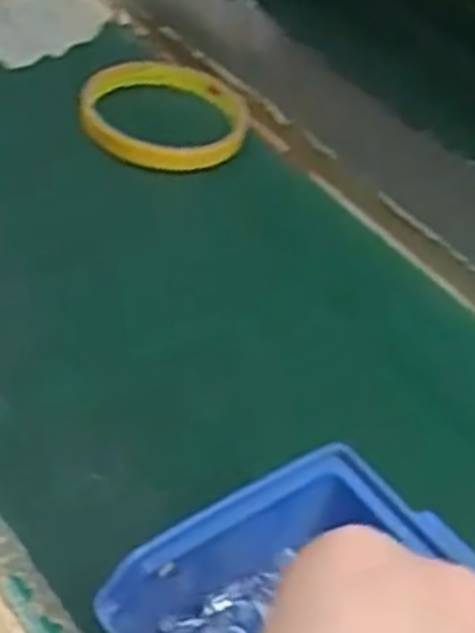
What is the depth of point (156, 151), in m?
0.504
